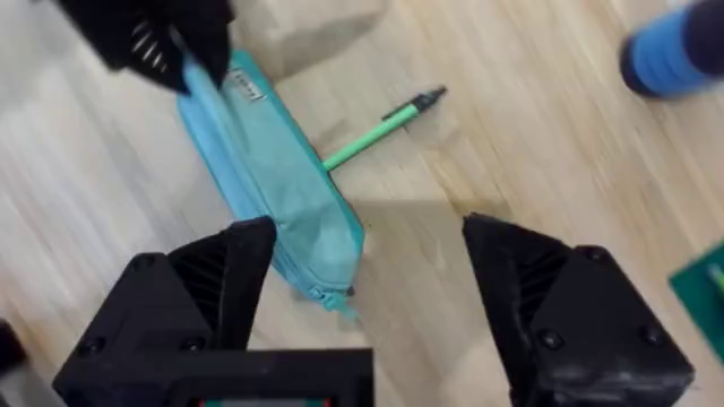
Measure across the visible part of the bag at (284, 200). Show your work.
Actual size ≈ 20.3 cm
Edges: (199, 66), (346, 296)
Size in pixels = sqrt((346 - 199)^2 + (296 - 66)^2) = 273 px
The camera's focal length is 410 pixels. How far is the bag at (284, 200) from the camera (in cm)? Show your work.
Distance from the camera = focal length * actual size / size in pixels = 410 * 20.3 / 273 = 30.5 cm
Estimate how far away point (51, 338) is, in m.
0.384
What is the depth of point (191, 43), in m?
0.269
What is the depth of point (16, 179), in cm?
37.9
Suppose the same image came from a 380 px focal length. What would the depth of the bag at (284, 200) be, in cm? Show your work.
Distance from the camera = focal length * actual size / size in pixels = 380 * 20.3 / 273 = 28.3 cm
